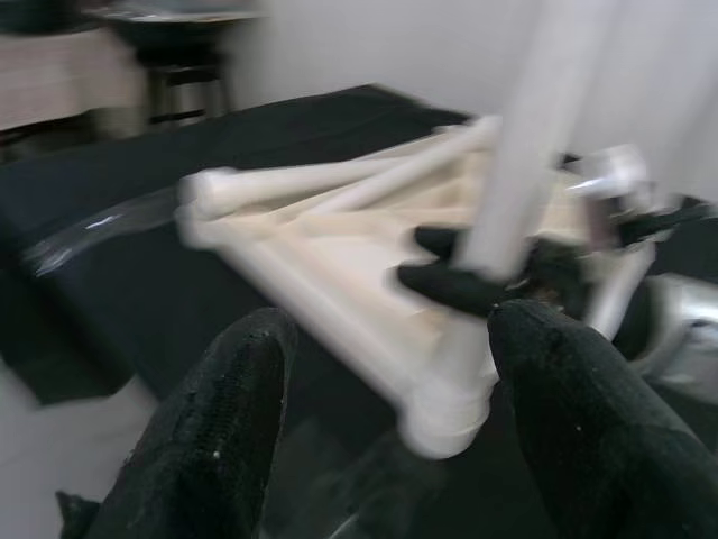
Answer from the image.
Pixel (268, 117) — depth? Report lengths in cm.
86.3 cm
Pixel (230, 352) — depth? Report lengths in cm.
7.7 cm
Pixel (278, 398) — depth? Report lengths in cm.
8.7 cm
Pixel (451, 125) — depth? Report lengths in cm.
85.7 cm
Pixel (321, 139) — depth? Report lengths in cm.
80.7 cm
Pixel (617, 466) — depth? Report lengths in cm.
6.1 cm
